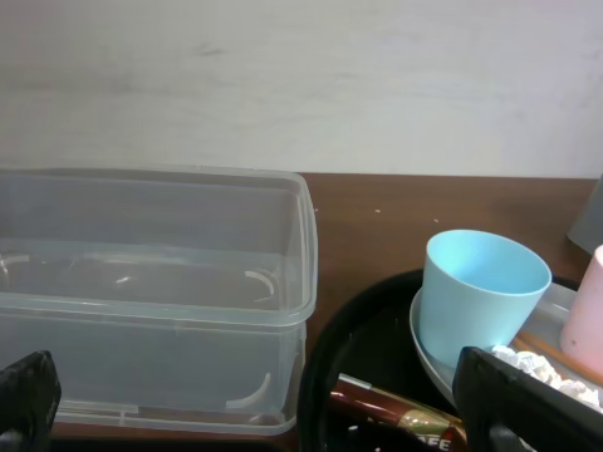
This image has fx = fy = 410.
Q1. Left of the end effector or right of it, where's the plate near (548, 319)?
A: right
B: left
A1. A: right

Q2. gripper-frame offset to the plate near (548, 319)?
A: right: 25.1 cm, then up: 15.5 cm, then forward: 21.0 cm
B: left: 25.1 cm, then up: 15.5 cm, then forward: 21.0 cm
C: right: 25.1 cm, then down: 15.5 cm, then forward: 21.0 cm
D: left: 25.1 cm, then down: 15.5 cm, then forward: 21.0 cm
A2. C: right: 25.1 cm, then down: 15.5 cm, then forward: 21.0 cm

